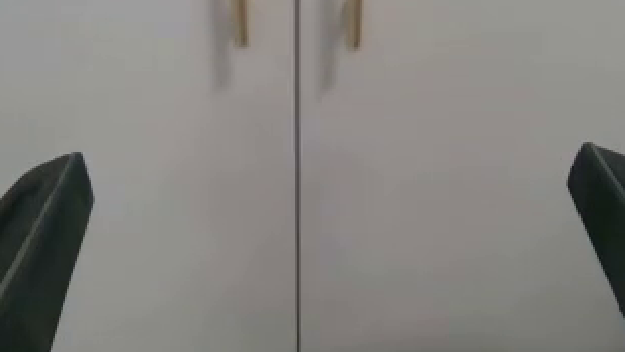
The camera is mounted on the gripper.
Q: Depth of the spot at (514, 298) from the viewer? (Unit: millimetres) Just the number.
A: 648
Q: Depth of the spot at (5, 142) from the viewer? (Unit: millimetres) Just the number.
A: 553
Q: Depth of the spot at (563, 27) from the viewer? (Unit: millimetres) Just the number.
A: 493
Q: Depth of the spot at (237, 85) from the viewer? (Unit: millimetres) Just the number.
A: 523
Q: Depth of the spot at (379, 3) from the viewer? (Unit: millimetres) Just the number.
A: 484
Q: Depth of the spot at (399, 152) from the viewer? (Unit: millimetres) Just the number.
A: 556
